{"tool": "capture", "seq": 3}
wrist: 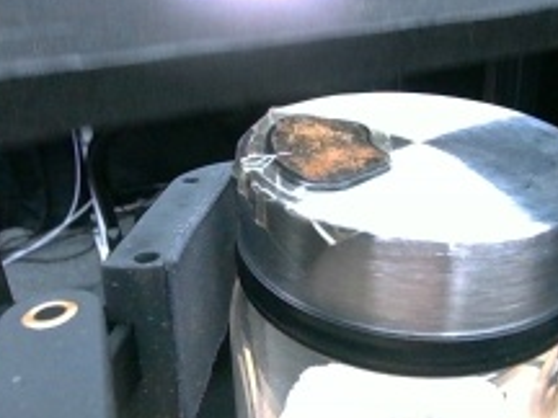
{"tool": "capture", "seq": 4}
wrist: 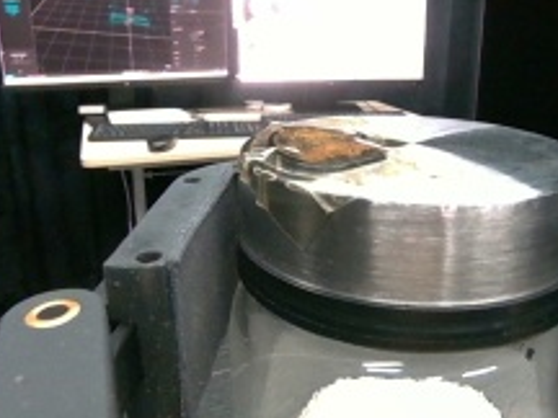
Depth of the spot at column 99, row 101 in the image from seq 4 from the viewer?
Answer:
Estimated at 193.3 centimetres.
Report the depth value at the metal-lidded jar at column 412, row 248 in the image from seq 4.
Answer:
The depth is 6.9 centimetres.
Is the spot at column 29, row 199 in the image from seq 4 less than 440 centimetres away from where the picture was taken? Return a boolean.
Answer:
true
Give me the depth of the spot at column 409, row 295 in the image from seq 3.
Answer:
The spot at column 409, row 295 in the image from seq 3 sits about 6.9 centimetres away.
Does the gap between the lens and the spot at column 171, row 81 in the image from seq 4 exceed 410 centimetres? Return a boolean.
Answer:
false
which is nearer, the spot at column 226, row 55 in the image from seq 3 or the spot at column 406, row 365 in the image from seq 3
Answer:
The spot at column 406, row 365 in the image from seq 3 is closer.
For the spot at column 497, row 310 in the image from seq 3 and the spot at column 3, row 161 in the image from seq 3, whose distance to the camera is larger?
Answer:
It would be the spot at column 3, row 161 in the image from seq 3.
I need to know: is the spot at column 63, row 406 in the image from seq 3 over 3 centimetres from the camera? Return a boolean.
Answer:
true
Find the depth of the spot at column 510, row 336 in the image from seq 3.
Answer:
7.1 centimetres.
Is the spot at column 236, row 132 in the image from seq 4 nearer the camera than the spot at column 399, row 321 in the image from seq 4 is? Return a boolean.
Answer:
false
